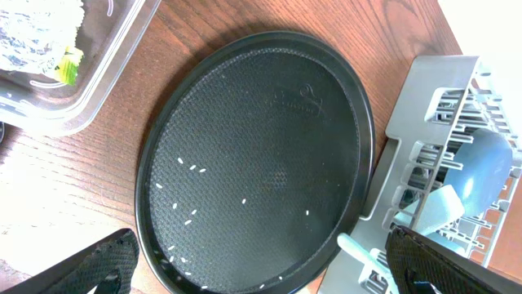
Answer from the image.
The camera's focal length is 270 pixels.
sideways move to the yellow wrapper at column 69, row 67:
left: 5 inches
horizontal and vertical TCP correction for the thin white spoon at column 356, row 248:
right: 6 inches; down: 10 inches
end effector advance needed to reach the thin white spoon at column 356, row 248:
9 inches
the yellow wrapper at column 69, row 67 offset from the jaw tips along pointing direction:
5 inches
